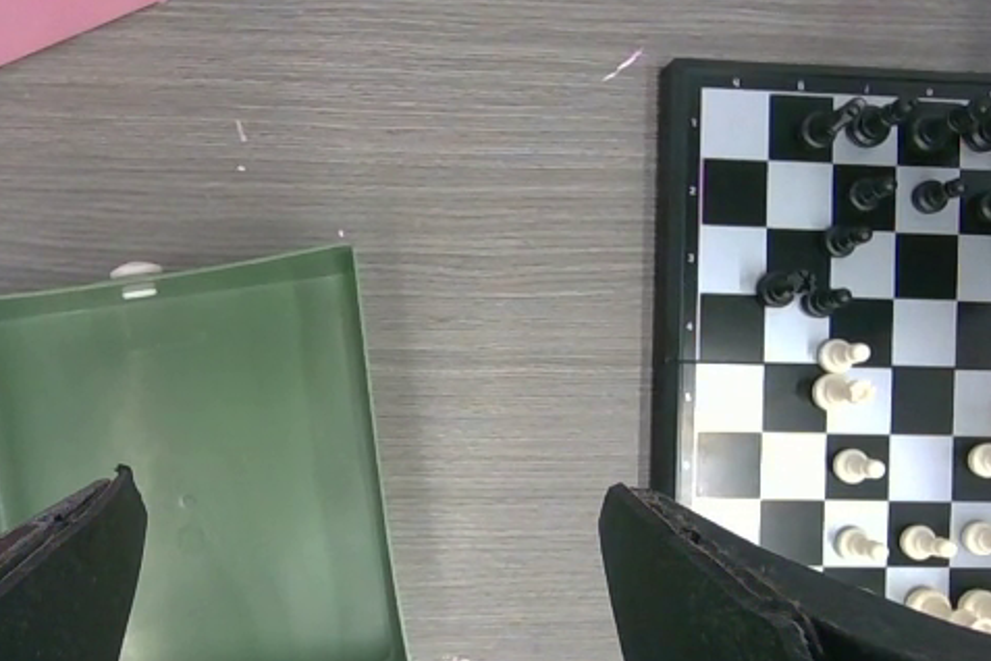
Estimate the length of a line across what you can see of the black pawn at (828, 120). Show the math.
True span ≈ 2.6 cm
Opposite edges: (806, 143), (847, 102)
Apparent span = sqrt((847 - 806)^2 + (143 - 102)^2) = 58 px
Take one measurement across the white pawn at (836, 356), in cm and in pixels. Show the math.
True span ≈ 2.3 cm
Opposite edges: (817, 356), (869, 356)
Apparent span = 869 - 817 = 52 px
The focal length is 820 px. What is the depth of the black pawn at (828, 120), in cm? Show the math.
Depth = focal length * true span / apparent span = 820 * 2.6 / 58 = 36.8 cm
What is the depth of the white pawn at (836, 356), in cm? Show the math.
Depth = focal length * true span / apparent span = 820 * 2.3 / 52 = 36.3 cm
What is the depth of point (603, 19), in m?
0.39
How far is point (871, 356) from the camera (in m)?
0.38
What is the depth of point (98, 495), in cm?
12.7
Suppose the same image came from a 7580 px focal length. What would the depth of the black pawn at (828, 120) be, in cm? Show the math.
Depth = focal length * true span / apparent span = 7580 * 2.6 / 58 = 339.8 cm
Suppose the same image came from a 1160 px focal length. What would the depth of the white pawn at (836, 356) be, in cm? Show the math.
Depth = focal length * true span / apparent span = 1160 * 2.3 / 52 = 51.3 cm
